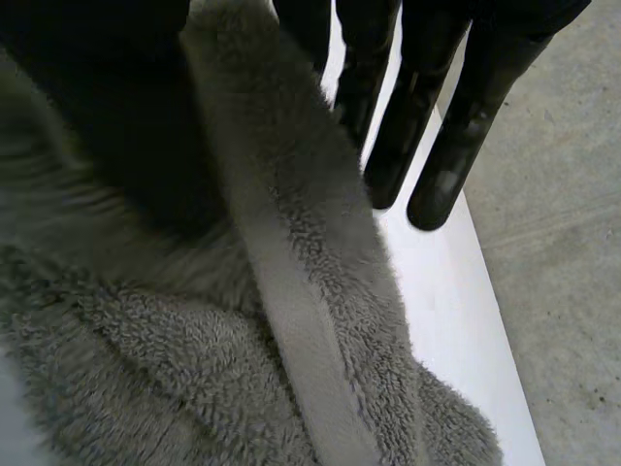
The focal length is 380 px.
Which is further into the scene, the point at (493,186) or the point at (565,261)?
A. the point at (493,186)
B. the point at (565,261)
A. the point at (493,186)
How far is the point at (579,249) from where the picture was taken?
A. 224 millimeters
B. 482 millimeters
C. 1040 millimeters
B. 482 millimeters
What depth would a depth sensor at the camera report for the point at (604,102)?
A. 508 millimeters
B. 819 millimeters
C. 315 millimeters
A. 508 millimeters
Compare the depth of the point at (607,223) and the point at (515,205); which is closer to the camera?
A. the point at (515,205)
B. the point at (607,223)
B. the point at (607,223)
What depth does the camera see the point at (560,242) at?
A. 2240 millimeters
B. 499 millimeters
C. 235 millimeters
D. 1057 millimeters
B. 499 millimeters
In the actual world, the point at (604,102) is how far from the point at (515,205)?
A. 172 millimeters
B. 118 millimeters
A. 172 millimeters
